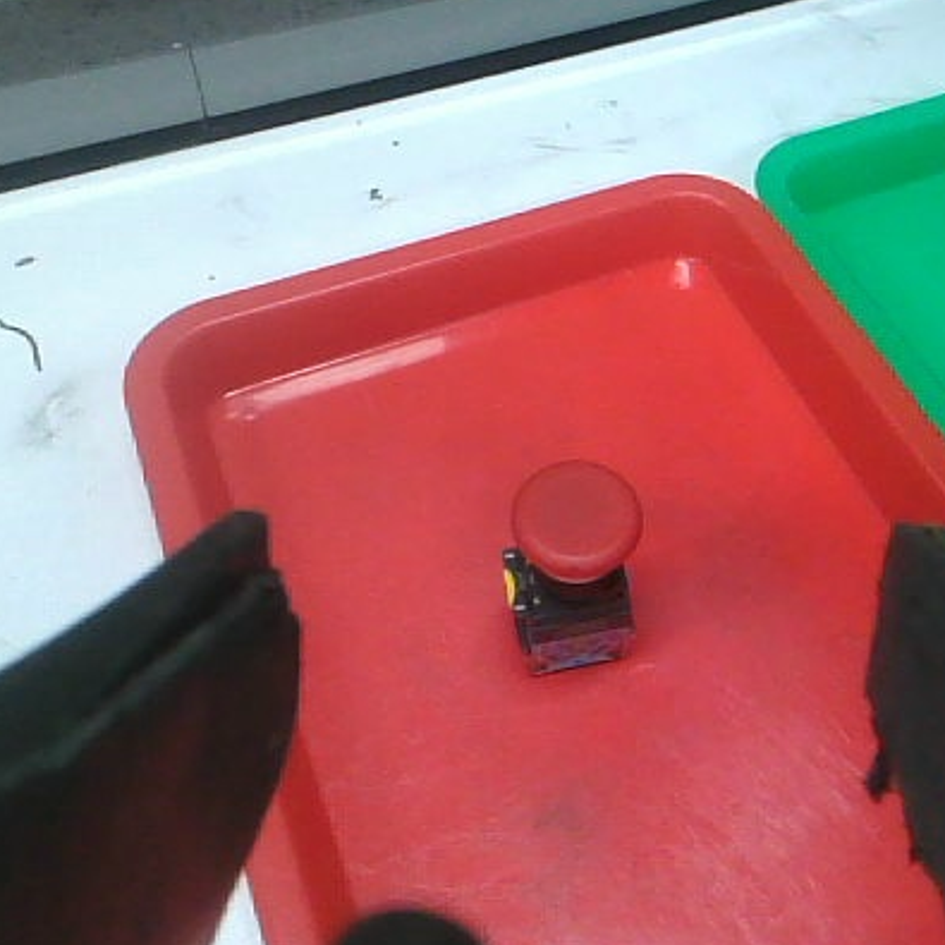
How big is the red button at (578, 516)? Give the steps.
Physical size ~ 3.6 cm
Edges: (532, 563), (618, 477)
Apparent size = sqrt((618 - 532)**2 + (563 - 477)**2) = 122 px
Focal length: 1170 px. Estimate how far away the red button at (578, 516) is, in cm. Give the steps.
Depth = focal length * physical size / apparent size = 1170 * 3.6 / 122 = 34.5 cm
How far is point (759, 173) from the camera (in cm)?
51.2
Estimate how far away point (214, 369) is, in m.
0.443
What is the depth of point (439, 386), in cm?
46.0
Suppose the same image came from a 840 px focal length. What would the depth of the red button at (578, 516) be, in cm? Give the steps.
Depth = focal length * physical size / apparent size = 840 * 3.6 / 122 = 24.8 cm
